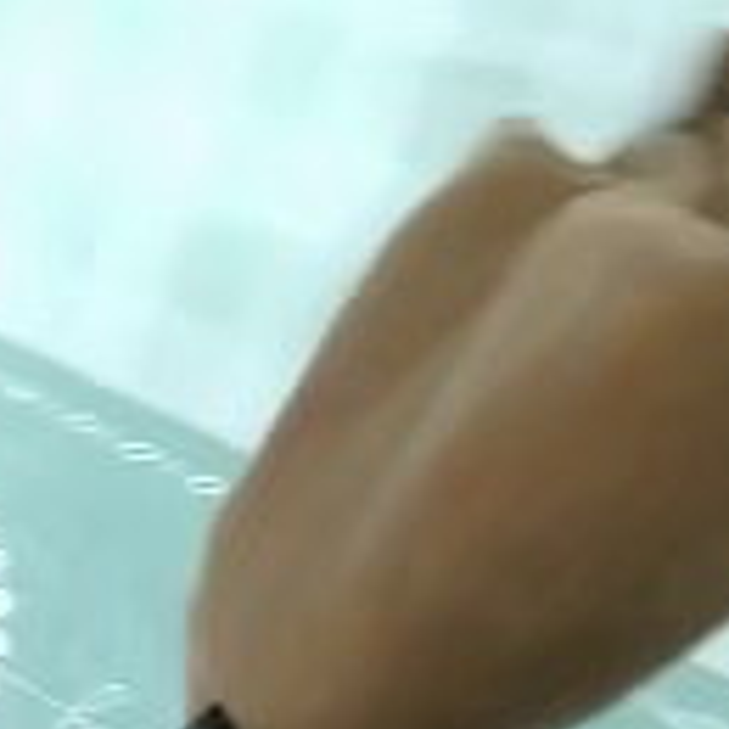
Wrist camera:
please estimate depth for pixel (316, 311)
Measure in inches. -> I'd say 19.2 inches.
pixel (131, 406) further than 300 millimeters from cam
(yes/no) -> yes
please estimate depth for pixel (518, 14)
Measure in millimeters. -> Approximately 461 millimeters.
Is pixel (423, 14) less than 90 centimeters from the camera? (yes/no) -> yes
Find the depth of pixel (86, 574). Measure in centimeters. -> 54.0 centimeters.
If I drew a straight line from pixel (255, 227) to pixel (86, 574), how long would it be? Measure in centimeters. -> About 16.7 centimeters apart.
